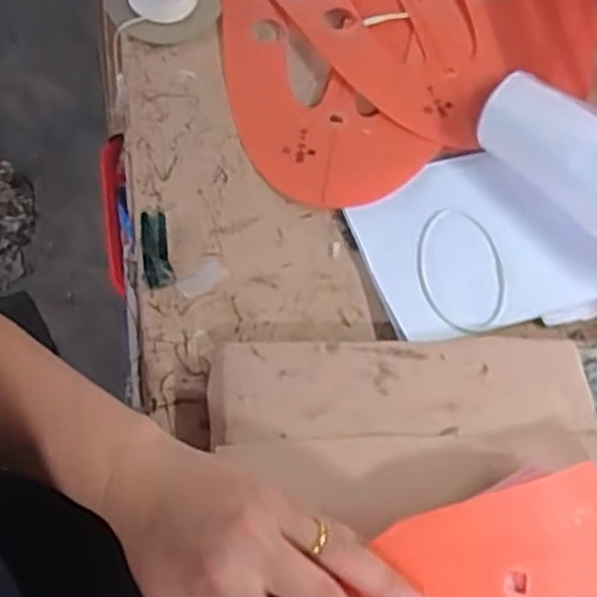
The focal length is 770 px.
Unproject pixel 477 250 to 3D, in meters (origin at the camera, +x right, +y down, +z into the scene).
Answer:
(0.116, -0.032, 0.513)

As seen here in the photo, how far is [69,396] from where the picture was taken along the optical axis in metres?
0.397

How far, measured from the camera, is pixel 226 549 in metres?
0.344

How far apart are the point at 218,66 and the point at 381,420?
28.6cm

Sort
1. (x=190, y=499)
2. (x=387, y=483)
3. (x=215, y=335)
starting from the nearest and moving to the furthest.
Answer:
(x=190, y=499) → (x=387, y=483) → (x=215, y=335)

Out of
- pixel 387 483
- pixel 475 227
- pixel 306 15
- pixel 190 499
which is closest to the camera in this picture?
pixel 190 499

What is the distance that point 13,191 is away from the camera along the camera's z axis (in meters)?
1.277

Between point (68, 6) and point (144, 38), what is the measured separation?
39.47 inches

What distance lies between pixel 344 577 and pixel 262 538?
0.138ft

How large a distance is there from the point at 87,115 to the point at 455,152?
960mm

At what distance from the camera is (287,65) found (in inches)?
22.16

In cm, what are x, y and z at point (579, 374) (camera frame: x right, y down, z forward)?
(16.2, 4.3, 47.0)

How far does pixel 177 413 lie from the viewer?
1.461ft

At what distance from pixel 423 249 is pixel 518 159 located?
0.091 metres

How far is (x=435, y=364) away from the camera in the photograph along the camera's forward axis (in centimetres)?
45.8

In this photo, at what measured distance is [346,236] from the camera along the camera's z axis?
1.680 ft

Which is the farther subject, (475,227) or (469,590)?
(475,227)

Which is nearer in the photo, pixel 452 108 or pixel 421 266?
pixel 421 266

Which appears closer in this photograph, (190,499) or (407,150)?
(190,499)

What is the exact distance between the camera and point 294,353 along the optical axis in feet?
1.477

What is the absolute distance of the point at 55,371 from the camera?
40.5 cm

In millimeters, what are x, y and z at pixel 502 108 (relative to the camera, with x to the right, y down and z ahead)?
(138, -130, 527)

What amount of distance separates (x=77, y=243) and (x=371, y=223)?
2.771 feet
